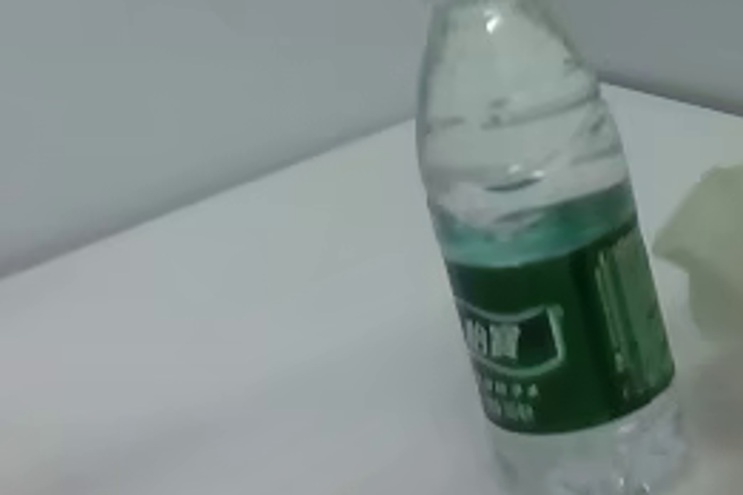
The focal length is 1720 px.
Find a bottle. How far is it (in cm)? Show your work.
Location: (525, 172)
Endpoints: (439, 232), (629, 185)
Size in pixels = √((629 - 439)² + (232 - 185)²) = 196 px
Real size ≈ 5.7 cm
Depth = focal length · real size / size in pixels = 1720 · 5.7 / 196 = 50.0 cm
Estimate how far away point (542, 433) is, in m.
0.502
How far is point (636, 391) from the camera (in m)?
0.499
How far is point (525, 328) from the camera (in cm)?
49.1
